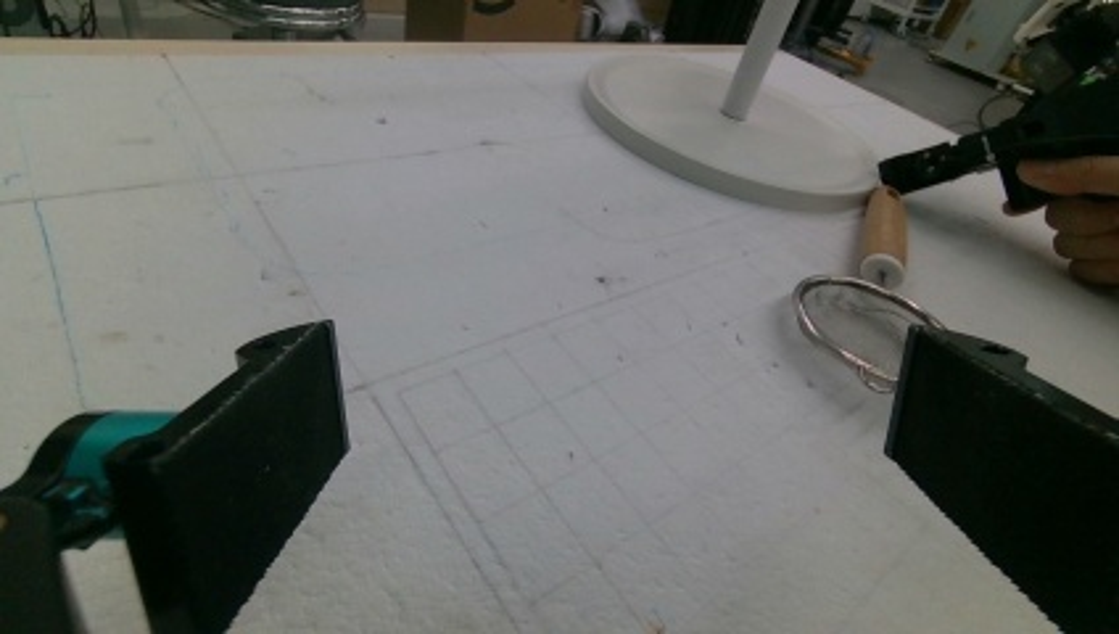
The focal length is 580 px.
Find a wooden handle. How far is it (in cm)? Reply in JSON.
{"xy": [882, 254], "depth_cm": 27.2}
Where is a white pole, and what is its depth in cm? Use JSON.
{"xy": [756, 62], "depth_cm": 36.9}
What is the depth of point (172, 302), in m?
0.180
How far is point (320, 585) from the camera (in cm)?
12.8
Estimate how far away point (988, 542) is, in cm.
7.6
